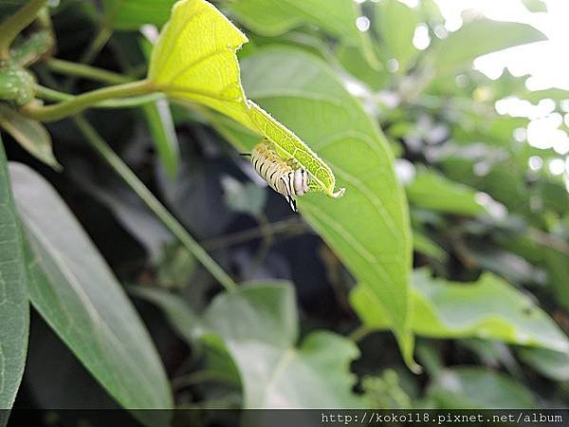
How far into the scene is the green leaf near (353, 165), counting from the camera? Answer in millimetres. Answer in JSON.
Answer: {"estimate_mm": 272}
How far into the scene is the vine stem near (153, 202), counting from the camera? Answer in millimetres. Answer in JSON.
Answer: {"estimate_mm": 335}
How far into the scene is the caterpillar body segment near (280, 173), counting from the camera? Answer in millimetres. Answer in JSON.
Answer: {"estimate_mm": 210}
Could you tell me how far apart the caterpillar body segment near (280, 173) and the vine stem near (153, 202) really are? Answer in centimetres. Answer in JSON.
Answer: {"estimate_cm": 13.5}
